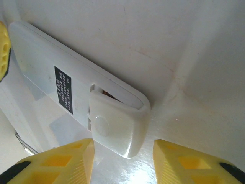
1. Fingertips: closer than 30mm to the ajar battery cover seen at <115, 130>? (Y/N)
Y.
